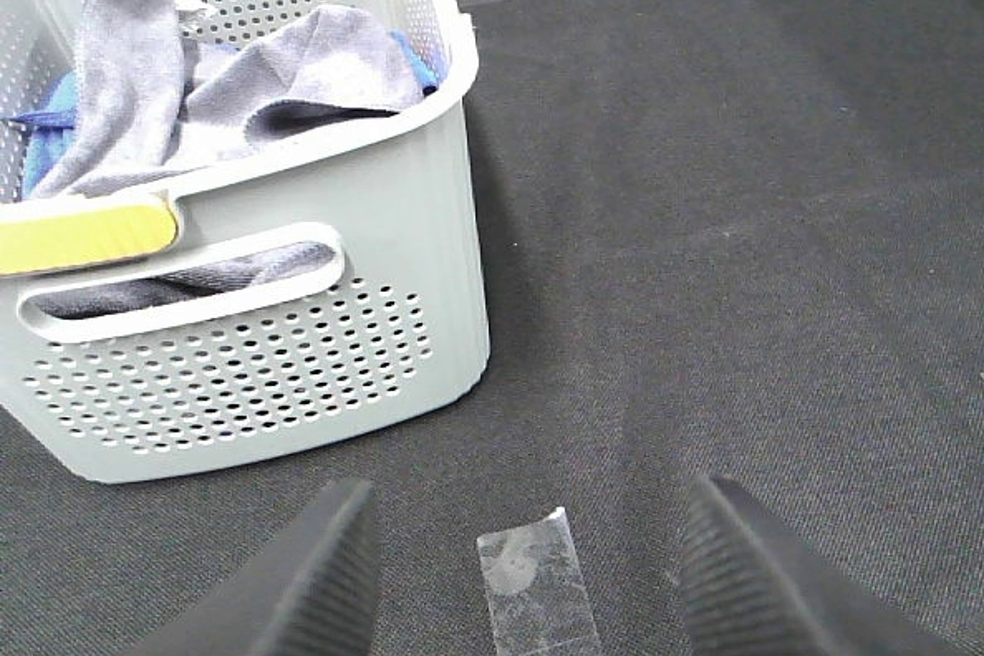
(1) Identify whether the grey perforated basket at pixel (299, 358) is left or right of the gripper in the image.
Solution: left
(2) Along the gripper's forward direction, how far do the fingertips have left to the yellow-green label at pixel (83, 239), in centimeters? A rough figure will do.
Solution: 17
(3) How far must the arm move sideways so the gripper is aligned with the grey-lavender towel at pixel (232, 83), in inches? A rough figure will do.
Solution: 7 left
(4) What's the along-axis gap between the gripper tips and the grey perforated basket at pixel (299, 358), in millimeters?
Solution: 235
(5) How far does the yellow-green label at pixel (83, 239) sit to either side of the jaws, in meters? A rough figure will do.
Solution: 0.15 left
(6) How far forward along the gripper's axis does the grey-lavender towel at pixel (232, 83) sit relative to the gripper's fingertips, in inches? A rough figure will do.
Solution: 16
